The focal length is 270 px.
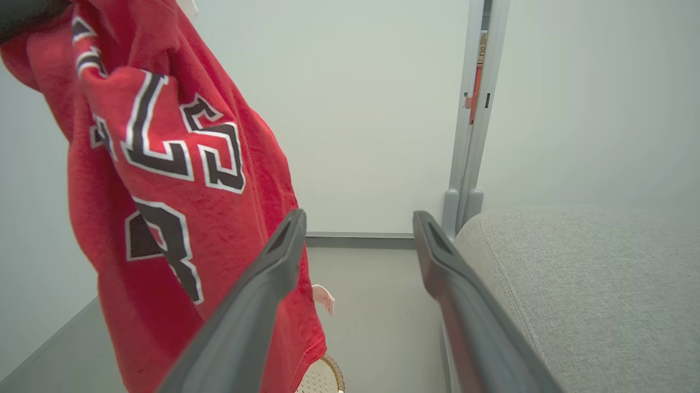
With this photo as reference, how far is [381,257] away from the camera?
872mm

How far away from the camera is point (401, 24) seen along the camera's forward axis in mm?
614

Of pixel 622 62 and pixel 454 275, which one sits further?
pixel 622 62

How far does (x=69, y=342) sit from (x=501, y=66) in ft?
4.227

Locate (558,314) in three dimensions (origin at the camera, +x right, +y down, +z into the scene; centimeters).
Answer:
(21.8, 12.3, 27.1)

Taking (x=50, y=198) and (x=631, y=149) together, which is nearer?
(x=50, y=198)

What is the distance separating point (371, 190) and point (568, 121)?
0.536m

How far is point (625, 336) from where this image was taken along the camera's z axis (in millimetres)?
230

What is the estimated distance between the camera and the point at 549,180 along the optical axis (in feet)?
2.396

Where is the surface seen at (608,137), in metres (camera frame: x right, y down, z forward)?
(0.666, -0.152, 0.660)

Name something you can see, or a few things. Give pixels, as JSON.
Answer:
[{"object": "jersey", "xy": [163, 180]}]

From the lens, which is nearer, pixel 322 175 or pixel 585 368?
pixel 585 368

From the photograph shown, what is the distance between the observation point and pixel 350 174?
0.792 m

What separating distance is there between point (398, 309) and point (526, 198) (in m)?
0.482

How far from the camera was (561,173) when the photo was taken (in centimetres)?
71.7

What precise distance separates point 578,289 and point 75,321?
0.991 m

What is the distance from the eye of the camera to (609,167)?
692 millimetres

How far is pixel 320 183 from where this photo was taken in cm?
81.3
